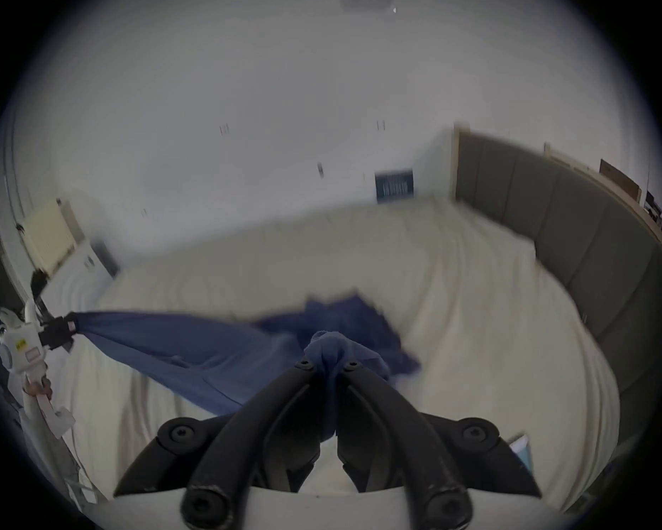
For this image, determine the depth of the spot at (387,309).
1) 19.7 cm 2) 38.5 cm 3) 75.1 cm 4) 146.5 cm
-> 2
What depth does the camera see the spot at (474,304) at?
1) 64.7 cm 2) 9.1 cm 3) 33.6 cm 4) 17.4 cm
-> 3
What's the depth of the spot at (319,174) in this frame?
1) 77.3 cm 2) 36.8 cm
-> 1
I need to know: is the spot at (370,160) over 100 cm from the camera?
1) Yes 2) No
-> 2
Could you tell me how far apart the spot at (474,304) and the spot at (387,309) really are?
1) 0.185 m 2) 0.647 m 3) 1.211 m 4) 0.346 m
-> 1
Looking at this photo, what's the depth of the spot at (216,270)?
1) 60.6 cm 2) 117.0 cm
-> 1
